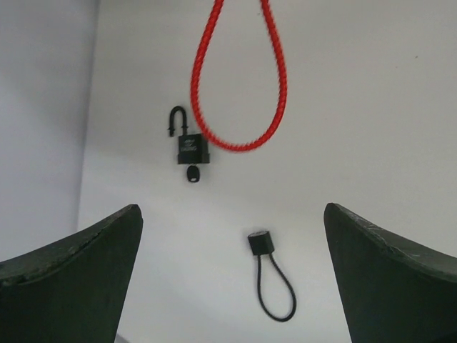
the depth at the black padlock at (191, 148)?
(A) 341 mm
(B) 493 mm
B
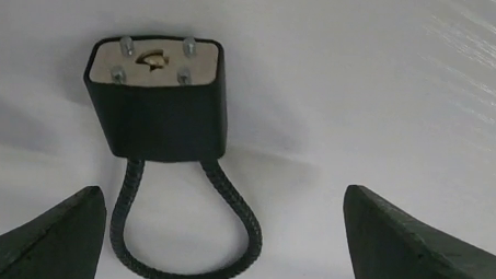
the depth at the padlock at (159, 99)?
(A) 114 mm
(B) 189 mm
A
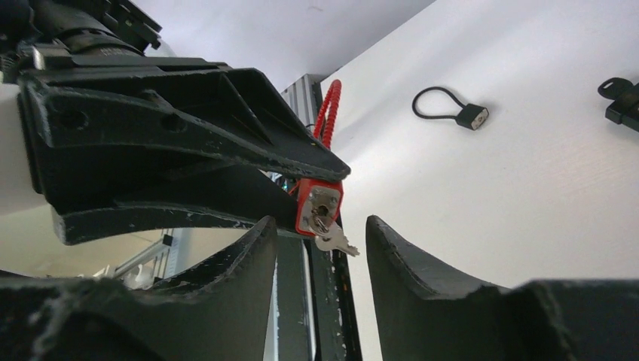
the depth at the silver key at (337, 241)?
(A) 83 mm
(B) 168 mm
B
